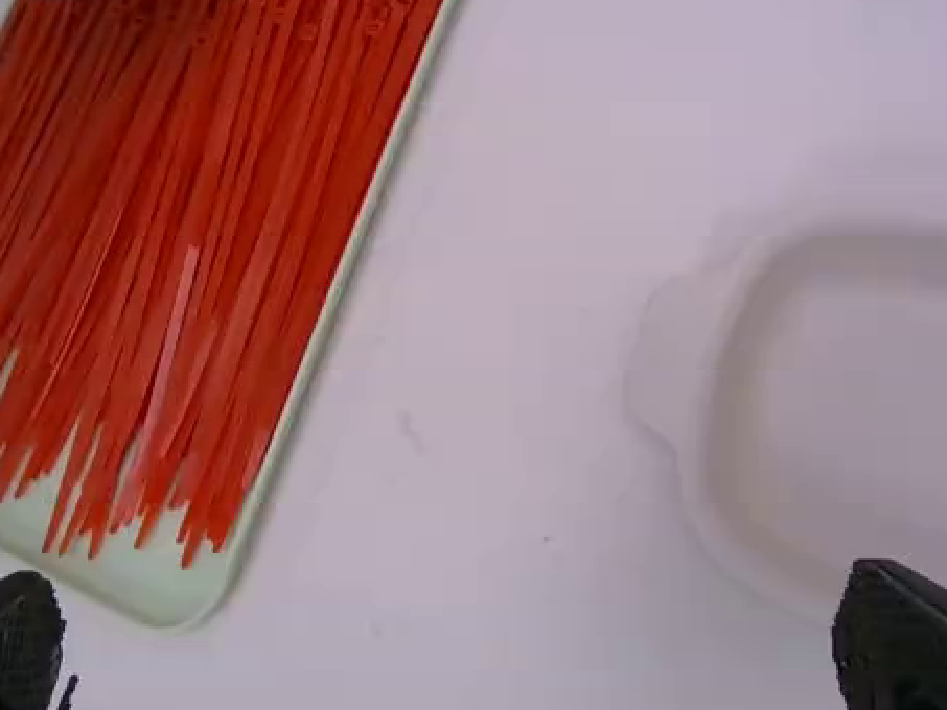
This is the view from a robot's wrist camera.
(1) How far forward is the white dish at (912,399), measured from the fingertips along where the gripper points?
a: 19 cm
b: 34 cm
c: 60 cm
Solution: a
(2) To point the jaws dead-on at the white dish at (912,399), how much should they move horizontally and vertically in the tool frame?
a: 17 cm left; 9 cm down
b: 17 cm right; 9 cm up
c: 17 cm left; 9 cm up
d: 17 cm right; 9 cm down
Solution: d
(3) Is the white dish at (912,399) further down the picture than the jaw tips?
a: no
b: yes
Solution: a
